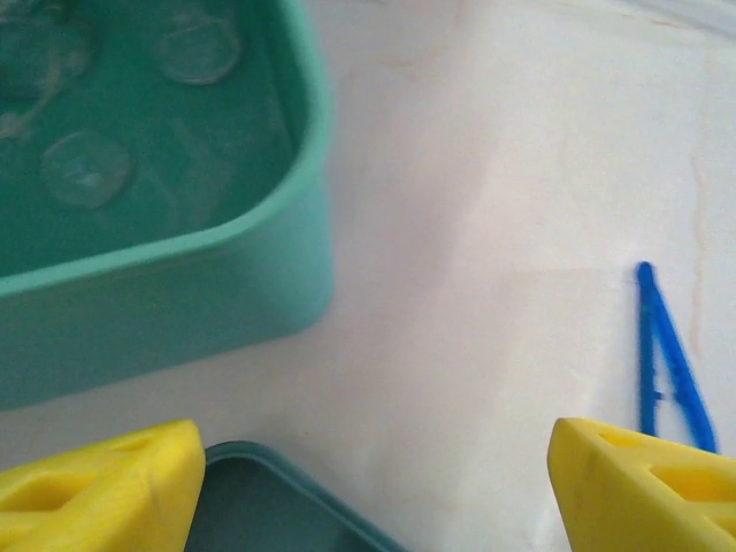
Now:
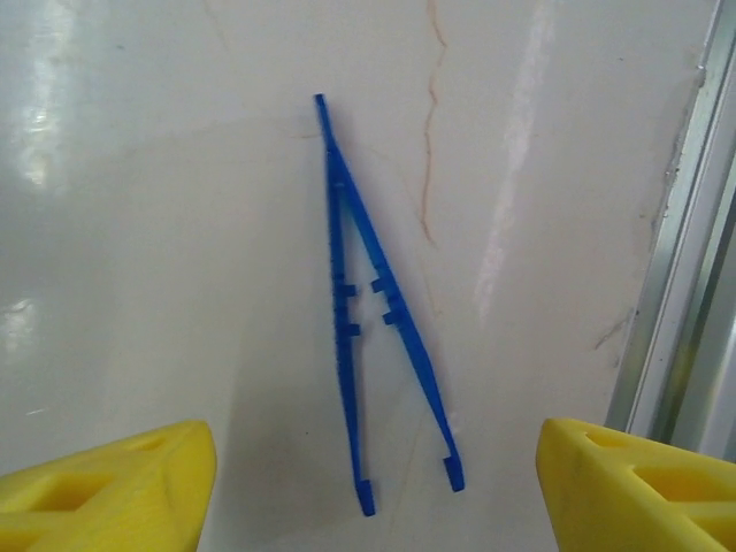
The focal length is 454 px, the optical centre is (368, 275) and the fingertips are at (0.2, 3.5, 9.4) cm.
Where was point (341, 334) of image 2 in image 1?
[645, 401]
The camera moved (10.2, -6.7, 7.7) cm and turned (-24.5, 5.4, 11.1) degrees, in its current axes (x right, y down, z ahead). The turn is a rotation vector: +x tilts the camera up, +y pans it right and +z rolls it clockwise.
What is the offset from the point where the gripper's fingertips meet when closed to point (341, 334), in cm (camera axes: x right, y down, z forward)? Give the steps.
In image 1: (645, 401)
Lens distortion: small
With the camera's turn undone = (645, 401) rotated by (24.5, -5.4, -11.1) degrees = (588, 154)
Shift in x = 588 - 341 = 247 px
Pixels from centre = 588 - 368 = 220 px
Depth = (focal length * move right - pixels from centre * move ahead) / shift = (454 * 10.2 - 220 * 7.7) / 247 = (4630.8 - 1694) / 247 = 2936.8 / 247 = 11.9 cm
Right of the camera = (x - centre x) * depth / focal length = (341 - 368) * 11.9 / 454 = -0.7 cm
Down from the camera = (y - centre y) * depth / focal length = (334 - 275) * 11.9 / 454 = 1.5 cm
Offset = (right, down, depth) - fingertips = (-0.7, 1.5, 11.9) - (0.2, 3.5, 9.4) = (-0.9, -2.0, 2.5) cm
Would closing now pinch that exact spot? no
